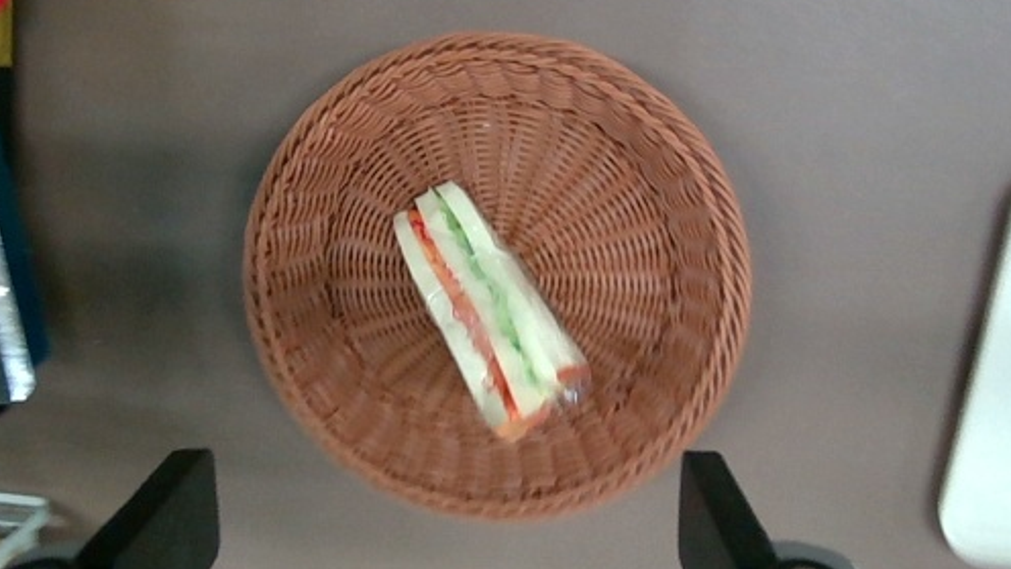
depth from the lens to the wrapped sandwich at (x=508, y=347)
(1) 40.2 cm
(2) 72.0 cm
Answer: (1) 40.2 cm
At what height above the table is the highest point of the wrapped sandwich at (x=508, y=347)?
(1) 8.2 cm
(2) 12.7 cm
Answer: (2) 12.7 cm
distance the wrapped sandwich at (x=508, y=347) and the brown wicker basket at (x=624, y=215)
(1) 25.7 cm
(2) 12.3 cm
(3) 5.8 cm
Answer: (2) 12.3 cm
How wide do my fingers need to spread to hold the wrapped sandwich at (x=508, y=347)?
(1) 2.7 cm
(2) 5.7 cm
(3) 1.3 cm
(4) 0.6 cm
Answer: (2) 5.7 cm
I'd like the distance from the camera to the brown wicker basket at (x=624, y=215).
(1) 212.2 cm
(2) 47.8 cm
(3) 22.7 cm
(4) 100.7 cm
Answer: (2) 47.8 cm
